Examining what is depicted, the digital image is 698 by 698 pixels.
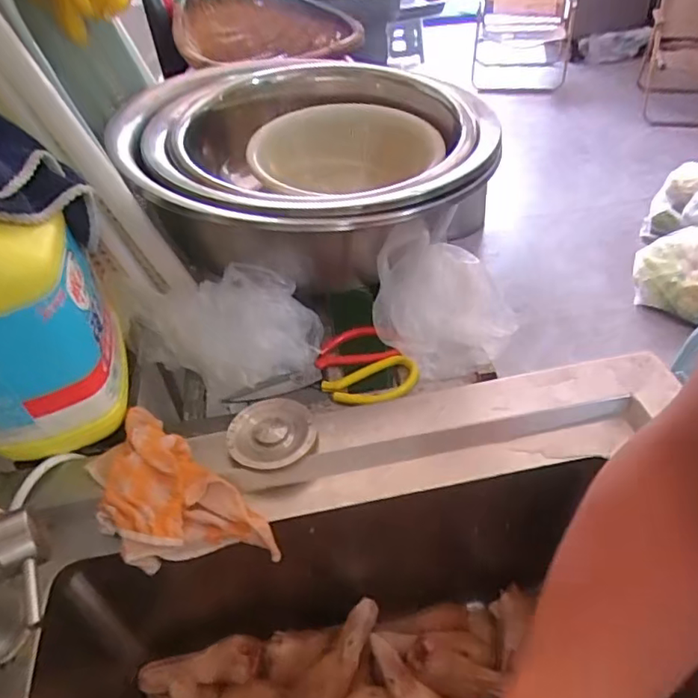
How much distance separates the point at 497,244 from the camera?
226.3 centimetres

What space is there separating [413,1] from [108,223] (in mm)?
2072

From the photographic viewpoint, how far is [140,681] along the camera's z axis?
0.628 metres

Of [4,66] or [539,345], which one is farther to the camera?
[539,345]

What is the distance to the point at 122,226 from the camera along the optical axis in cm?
59.1

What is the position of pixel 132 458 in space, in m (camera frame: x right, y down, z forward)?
(-0.189, 0.096, 0.502)

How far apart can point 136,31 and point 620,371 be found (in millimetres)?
1085

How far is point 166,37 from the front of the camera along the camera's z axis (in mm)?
1834

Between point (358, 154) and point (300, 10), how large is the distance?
946 mm

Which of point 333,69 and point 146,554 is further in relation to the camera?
point 333,69

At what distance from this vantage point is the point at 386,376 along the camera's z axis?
0.617 metres

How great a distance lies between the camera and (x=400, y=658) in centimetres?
62.2

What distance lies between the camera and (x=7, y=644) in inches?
16.77

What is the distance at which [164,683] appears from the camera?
61.8cm

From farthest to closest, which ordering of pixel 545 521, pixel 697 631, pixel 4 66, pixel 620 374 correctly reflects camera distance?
pixel 545 521 → pixel 620 374 → pixel 4 66 → pixel 697 631

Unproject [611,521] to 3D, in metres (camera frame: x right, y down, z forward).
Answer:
(0.145, 0.095, 0.316)

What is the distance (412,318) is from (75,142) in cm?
37.3

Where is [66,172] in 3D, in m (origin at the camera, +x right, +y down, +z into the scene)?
(-0.242, -0.151, 0.492)

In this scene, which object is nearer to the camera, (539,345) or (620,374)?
(620,374)

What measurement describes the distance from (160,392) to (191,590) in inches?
8.98

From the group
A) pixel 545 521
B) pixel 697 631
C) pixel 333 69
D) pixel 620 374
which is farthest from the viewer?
pixel 333 69

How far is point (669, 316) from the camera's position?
1.967 meters

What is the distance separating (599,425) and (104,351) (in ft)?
1.551
